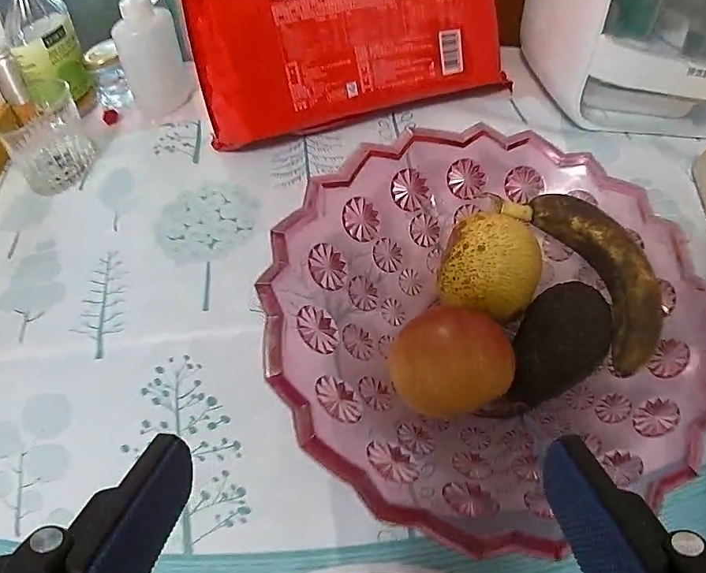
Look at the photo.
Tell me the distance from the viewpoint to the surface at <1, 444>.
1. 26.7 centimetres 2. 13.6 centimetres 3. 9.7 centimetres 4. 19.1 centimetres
1
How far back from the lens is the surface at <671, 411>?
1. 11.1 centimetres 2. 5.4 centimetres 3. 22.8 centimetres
3
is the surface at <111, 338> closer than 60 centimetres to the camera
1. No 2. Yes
2
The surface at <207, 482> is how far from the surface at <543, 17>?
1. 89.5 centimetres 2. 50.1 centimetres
2
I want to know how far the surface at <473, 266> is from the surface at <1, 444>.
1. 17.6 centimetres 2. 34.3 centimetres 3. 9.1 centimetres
2
